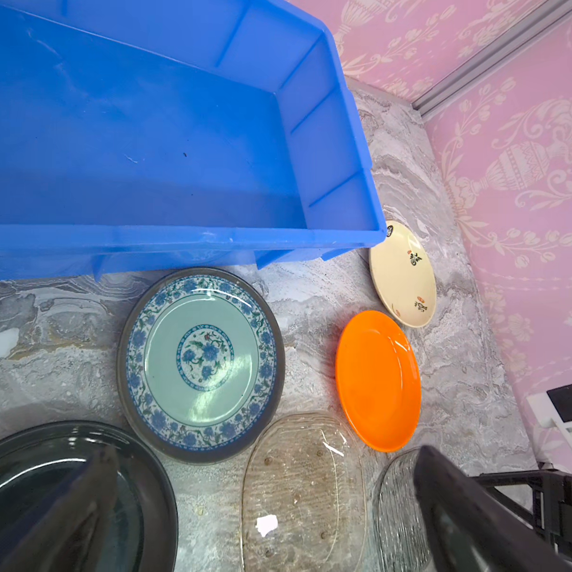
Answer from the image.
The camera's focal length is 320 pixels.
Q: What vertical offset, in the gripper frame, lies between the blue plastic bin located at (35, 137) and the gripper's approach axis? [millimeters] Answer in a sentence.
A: In the gripper frame, the blue plastic bin's up/down displacement from the approach line is 69 mm up.
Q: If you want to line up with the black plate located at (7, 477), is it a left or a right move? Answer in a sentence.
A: Relative to the end effector, the black plate located at (7, 477) falls on the left.
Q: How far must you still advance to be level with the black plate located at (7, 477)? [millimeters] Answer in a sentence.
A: The along-axis distance from the fingertips to the black plate located at (7, 477) works out to 55 mm.
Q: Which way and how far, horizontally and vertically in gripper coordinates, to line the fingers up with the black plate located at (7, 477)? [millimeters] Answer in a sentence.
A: Aligning the claw with the black plate located at (7, 477) in the end effector's frame takes 150 mm left and 91 mm down.
